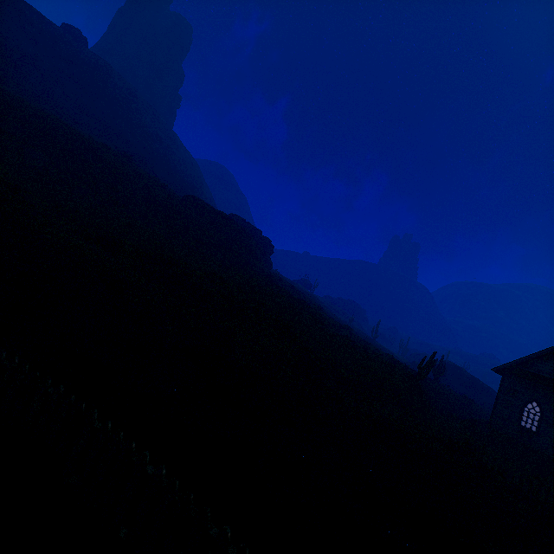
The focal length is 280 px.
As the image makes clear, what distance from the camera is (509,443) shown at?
1920 centimetres

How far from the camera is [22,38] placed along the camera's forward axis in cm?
3275

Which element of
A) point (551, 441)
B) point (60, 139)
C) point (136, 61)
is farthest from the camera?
point (136, 61)

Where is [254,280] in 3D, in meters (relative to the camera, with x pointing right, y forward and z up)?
(-2.10, 26.30, -0.37)

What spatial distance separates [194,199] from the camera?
3772 cm

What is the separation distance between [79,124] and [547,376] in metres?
52.7

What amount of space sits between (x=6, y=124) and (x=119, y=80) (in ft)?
114

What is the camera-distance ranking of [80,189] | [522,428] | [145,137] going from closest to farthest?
[522,428] < [80,189] < [145,137]

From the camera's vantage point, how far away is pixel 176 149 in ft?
185

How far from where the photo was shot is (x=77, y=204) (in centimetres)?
1933

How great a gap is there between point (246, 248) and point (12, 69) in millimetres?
32306

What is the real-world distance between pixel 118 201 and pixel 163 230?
4308 millimetres

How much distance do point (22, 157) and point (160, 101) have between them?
51.6 m

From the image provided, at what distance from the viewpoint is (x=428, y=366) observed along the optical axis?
21.0 metres

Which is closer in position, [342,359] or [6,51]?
[342,359]

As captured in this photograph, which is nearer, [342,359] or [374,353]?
[342,359]

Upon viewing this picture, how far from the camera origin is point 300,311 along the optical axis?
81.9ft

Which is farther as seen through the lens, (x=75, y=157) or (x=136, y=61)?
(x=136, y=61)

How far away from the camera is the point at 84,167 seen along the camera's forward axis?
76.7ft

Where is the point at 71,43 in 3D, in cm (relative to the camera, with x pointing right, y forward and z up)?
(-2971, 4003, 3371)

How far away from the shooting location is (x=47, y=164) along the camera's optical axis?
2038 cm

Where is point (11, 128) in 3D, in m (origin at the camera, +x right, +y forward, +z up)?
(-19.17, 20.02, 10.73)

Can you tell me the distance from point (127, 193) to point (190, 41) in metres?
61.2
